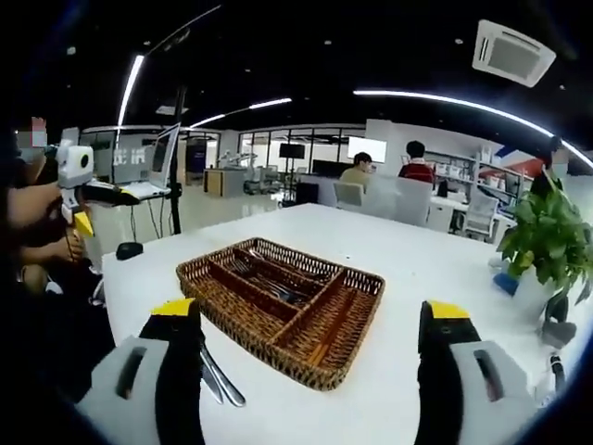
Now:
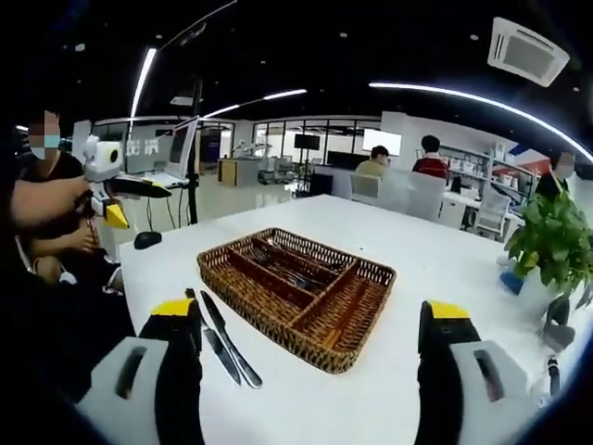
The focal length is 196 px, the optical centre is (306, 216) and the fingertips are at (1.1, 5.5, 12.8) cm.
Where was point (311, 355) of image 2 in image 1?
[296, 372]
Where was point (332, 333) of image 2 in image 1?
[318, 348]
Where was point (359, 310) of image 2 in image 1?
[347, 322]
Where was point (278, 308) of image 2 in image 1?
[260, 322]
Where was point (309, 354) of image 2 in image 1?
[294, 371]
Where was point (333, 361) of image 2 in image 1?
[320, 378]
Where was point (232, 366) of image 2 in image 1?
[213, 383]
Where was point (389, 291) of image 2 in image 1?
[378, 301]
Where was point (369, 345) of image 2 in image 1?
[358, 359]
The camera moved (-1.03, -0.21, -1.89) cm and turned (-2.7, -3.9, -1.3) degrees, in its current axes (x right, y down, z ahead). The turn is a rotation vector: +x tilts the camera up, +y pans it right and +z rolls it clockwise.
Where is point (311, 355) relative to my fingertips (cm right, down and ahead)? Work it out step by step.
Same point in image 1: (296, 372)
Lens distortion: too large to triangulate
Depth by eye ≈ 21.0 cm
Right of the camera ≈ 0.6 cm
Down from the camera ≈ 18.4 cm
From the fingertips = (right, down, depth) - fingertips = (0.6, 18.4, 21.0) - (1.1, 5.5, 12.8) = (-0.5, 12.9, 8.2) cm
Between the fingers? no
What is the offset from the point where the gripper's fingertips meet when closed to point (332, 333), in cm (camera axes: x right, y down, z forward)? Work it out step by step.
Same point in image 1: (318, 348)
Lens distortion: too large to triangulate
Depth by eye ≈ 26.6 cm
Right of the camera ≈ 3.9 cm
Down from the camera ≈ 18.4 cm
From the fingertips = (right, down, depth) - fingertips = (3.9, 18.4, 26.6) - (1.1, 5.5, 12.8) = (2.8, 12.9, 13.8) cm
Between the fingers? no
